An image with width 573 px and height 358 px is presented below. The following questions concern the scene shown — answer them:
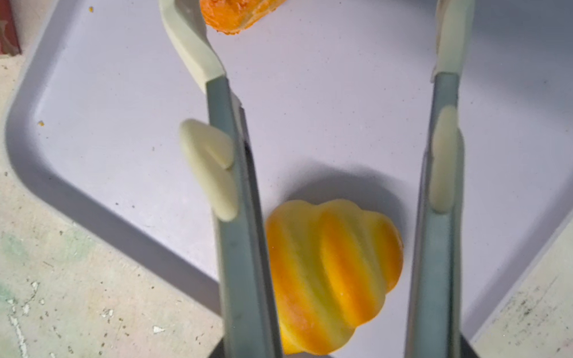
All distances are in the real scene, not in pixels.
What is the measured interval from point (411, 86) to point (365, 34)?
0.111 ft

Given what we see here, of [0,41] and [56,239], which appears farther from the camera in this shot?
[56,239]

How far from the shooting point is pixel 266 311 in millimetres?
79

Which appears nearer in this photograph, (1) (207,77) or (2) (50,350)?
(1) (207,77)

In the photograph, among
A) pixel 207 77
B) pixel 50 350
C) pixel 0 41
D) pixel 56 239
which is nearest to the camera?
pixel 207 77

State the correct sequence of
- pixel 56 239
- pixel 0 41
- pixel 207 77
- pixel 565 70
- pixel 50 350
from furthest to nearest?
pixel 50 350
pixel 56 239
pixel 0 41
pixel 565 70
pixel 207 77

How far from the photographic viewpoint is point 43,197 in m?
0.228

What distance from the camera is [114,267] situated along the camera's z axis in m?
0.250

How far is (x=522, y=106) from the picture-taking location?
0.181 metres

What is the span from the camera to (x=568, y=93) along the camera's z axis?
17.6 centimetres

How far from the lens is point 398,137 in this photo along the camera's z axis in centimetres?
19.6

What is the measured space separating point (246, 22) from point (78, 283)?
0.187m

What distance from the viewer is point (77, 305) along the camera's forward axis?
10.26 inches

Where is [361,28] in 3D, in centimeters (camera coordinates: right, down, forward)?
(3.8, -7.1, 18.4)

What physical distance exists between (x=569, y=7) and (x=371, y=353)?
0.204 m

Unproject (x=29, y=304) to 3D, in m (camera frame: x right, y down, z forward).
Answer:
(-0.152, 0.068, 0.266)

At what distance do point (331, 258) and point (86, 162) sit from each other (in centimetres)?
14.6

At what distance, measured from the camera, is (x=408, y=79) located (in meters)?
0.187

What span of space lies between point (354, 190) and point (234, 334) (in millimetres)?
140

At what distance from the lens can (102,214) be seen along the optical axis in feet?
0.775

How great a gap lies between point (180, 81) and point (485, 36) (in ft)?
0.518

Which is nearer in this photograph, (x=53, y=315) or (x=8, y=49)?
(x=8, y=49)

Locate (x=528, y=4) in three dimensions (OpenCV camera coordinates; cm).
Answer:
(11.8, -7.9, 16.7)
